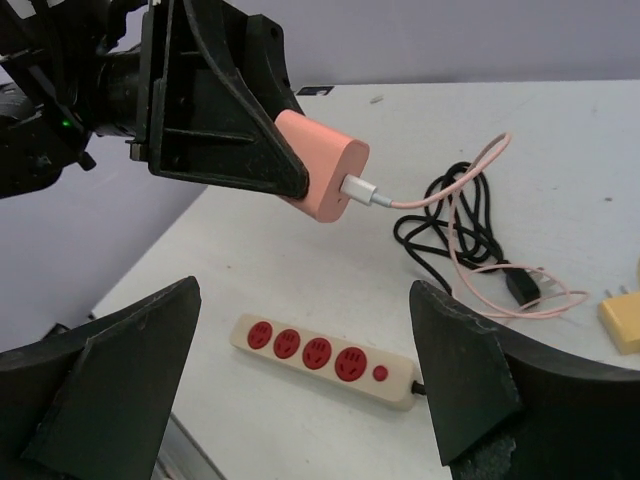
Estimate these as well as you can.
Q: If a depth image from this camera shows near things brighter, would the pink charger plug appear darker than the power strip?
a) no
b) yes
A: a
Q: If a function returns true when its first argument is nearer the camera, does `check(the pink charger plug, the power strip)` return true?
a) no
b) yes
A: b
